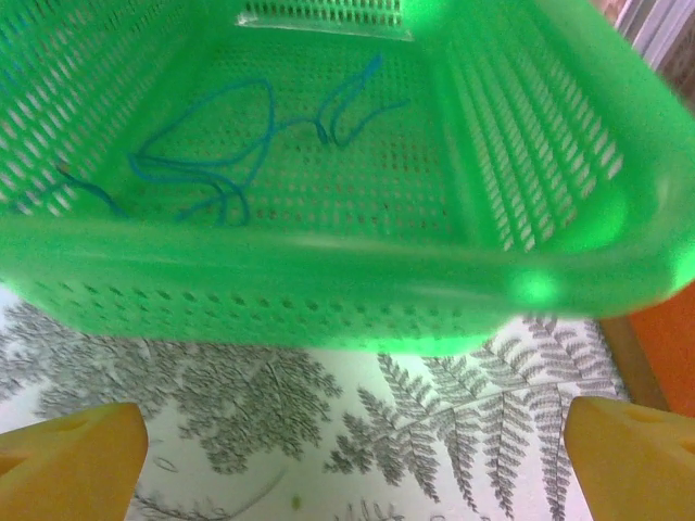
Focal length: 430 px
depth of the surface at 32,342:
17 cm.
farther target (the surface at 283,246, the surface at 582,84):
The surface at 582,84.
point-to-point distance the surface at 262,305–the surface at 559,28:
18 cm.
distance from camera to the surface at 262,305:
13 cm.
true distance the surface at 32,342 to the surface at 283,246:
15 cm.
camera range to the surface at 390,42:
37 cm.
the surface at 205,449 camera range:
15 cm.
